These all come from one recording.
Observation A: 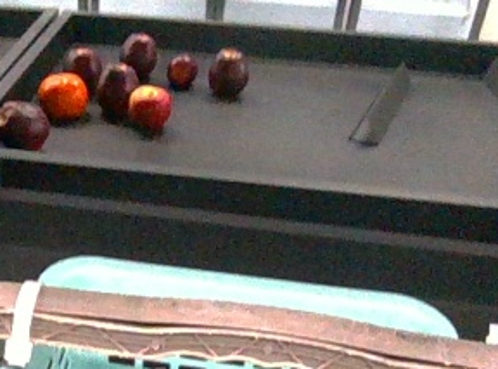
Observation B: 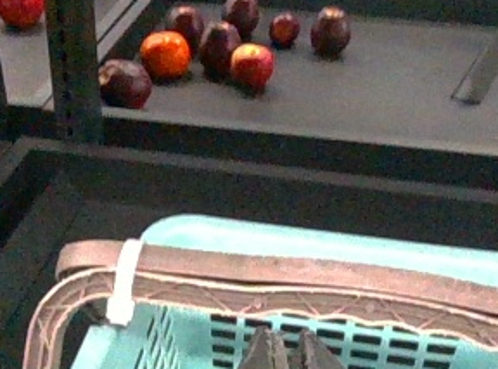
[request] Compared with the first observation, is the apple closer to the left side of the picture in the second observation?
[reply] no
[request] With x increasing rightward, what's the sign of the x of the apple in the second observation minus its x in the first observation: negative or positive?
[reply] positive
